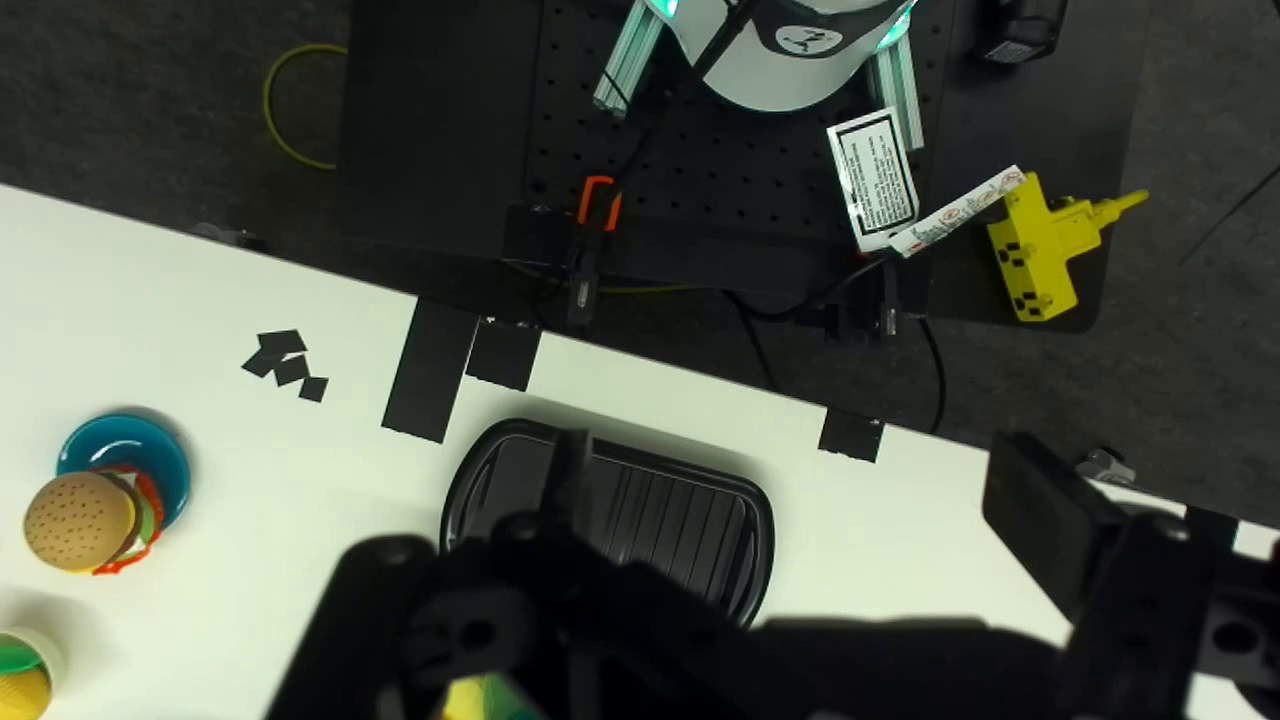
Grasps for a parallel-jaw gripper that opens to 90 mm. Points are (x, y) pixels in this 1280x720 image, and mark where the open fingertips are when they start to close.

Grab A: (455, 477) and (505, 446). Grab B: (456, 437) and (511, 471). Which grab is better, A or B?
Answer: B

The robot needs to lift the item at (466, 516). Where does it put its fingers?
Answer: [[457, 443], [503, 479]]

